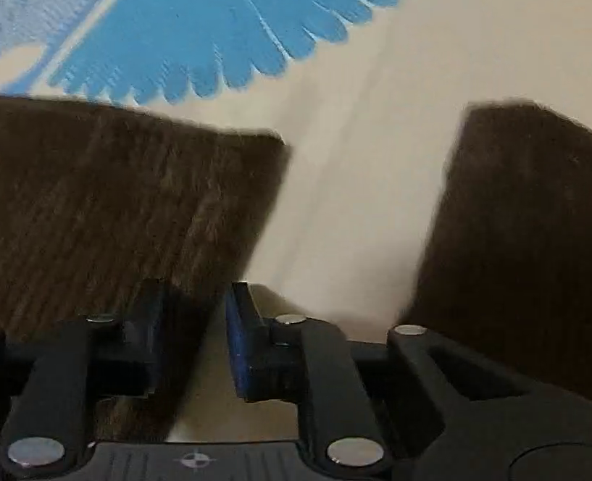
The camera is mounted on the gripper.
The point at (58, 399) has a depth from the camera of 6.8 centimetres.
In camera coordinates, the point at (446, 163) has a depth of 16.0 centimetres.
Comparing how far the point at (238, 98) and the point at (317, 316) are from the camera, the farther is the point at (238, 98).
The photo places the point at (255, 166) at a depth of 17.1 centimetres.
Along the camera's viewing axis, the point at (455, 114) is 16.6 centimetres out.
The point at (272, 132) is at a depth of 17.9 centimetres.
